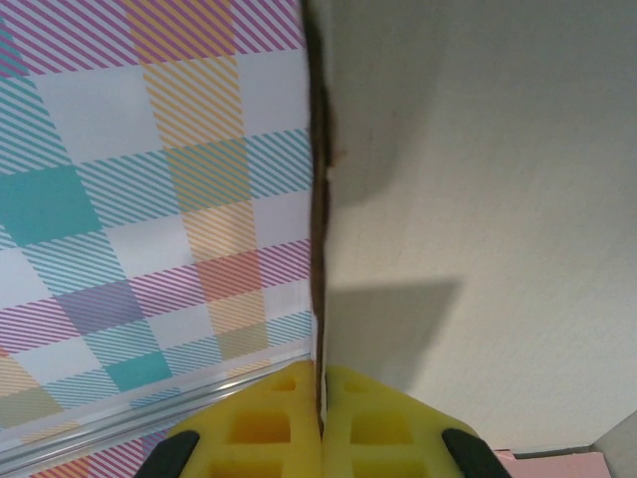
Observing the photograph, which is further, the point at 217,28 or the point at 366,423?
the point at 217,28

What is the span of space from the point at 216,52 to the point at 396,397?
373mm

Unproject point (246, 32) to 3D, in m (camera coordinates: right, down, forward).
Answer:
(-0.063, -0.194, 0.362)

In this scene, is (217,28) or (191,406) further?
(191,406)

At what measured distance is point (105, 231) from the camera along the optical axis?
45.2 centimetres

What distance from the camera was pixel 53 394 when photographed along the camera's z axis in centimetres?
60.7

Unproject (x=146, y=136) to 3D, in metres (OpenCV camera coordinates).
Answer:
(-0.170, -0.105, 0.397)

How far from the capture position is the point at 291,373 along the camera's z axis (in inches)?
3.33

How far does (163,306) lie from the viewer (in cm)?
56.4

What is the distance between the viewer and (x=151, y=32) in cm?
33.8

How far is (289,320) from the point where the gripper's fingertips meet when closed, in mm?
609

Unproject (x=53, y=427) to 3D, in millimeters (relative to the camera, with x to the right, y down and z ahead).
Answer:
(-446, 320, 662)

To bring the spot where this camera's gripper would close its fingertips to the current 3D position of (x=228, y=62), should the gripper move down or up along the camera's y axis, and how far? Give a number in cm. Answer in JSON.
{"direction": "up", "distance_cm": 20.7}

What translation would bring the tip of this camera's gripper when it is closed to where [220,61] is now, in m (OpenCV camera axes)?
(-0.091, -0.206, 0.279)

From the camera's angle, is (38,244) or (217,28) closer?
(217,28)

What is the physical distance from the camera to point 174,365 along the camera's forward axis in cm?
66.9

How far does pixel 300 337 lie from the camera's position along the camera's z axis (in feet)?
2.422

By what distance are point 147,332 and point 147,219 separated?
0.215 metres

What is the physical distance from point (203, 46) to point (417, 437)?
382 millimetres

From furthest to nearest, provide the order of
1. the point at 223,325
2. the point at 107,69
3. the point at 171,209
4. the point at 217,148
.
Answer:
the point at 223,325
the point at 171,209
the point at 217,148
the point at 107,69

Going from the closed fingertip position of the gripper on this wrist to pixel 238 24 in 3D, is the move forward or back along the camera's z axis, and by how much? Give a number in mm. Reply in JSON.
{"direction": "forward", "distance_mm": 263}

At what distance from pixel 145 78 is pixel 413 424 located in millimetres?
387

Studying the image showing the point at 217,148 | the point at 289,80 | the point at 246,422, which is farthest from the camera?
the point at 217,148

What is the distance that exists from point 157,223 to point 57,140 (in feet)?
0.448

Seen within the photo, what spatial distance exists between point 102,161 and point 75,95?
2.76 inches

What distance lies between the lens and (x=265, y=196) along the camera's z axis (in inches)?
19.48

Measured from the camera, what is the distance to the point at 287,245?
1.854ft
